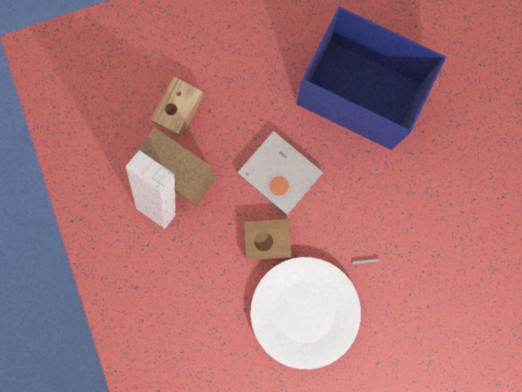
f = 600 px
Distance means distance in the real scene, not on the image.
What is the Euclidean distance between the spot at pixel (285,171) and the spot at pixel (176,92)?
19.5 centimetres.

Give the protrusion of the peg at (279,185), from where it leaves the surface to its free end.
0.6 centimetres.

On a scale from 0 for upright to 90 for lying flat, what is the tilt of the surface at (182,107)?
90 deg.

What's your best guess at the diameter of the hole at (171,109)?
1.8 centimetres.

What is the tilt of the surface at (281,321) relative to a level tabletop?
0 deg.

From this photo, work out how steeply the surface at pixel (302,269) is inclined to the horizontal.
25 deg.

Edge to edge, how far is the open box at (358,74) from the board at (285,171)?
5.5 centimetres.

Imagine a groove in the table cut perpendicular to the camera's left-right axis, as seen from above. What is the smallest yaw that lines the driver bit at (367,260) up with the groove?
84 deg.

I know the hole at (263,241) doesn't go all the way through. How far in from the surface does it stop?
1.3 centimetres.

